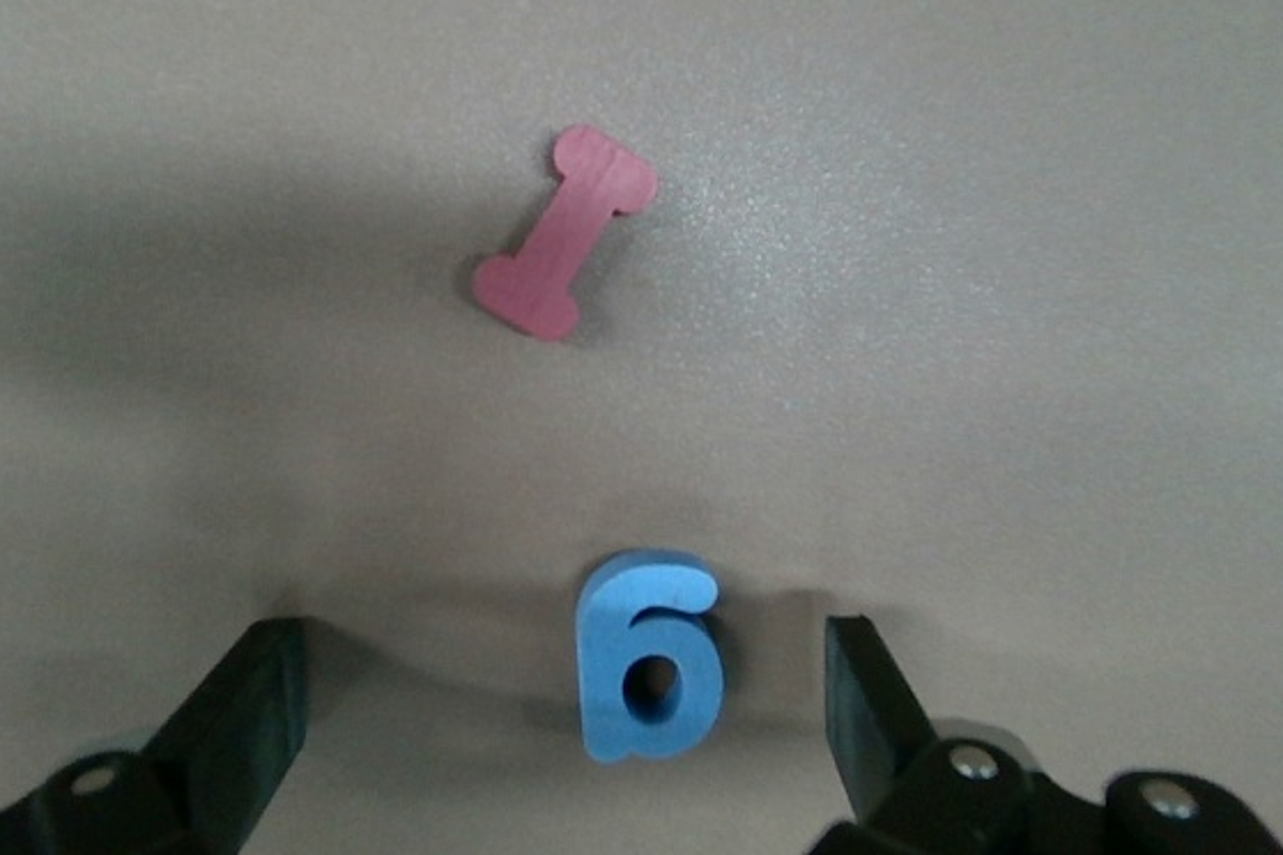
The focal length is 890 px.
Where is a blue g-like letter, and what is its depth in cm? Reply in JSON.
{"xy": [642, 603], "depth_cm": 14.1}
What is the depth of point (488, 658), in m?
0.15
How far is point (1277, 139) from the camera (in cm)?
15.7
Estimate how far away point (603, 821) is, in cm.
15.0
